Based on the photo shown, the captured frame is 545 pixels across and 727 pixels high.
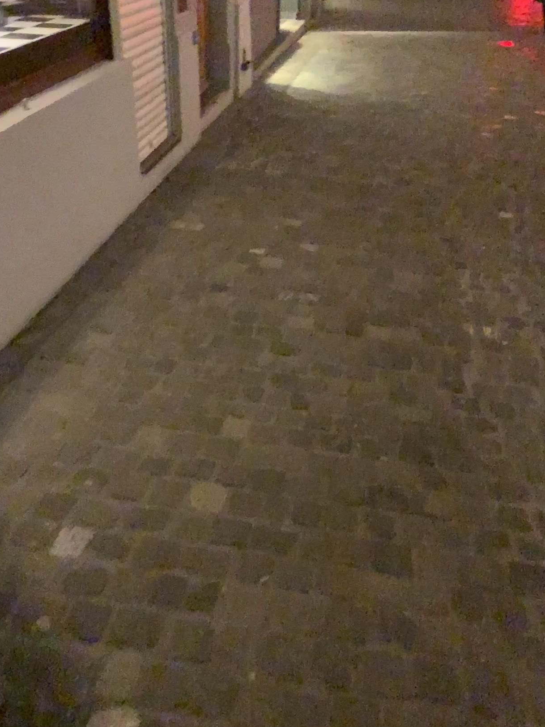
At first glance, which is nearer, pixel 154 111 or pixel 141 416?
pixel 141 416

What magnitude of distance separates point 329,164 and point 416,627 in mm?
3468

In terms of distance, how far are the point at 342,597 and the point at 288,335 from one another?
1.19m

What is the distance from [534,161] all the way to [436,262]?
79.7 inches

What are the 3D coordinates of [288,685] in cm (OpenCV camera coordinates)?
(3, 63, 137)

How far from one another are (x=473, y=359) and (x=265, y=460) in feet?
3.19

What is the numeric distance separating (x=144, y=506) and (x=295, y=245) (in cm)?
183

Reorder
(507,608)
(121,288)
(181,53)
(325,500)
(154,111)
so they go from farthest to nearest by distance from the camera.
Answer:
1. (181,53)
2. (154,111)
3. (121,288)
4. (325,500)
5. (507,608)

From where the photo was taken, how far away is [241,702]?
133cm

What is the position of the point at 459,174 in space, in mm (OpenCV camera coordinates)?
(1172, -1177, 4441)

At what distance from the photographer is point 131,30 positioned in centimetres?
333

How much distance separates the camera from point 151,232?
332cm

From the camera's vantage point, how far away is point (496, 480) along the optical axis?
196cm

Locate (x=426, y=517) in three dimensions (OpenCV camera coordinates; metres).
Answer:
(0.39, 0.39, 1.80)

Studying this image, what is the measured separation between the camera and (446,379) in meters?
2.39

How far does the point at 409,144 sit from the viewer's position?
5.00m

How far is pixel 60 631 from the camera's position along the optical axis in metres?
1.43

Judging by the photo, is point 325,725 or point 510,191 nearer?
point 325,725

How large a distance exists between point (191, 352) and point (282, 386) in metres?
0.35

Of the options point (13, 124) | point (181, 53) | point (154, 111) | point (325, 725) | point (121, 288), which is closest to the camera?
point (325, 725)

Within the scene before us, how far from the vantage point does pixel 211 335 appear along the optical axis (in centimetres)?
252

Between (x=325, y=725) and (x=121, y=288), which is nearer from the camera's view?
(x=325, y=725)

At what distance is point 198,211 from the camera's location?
3.58m
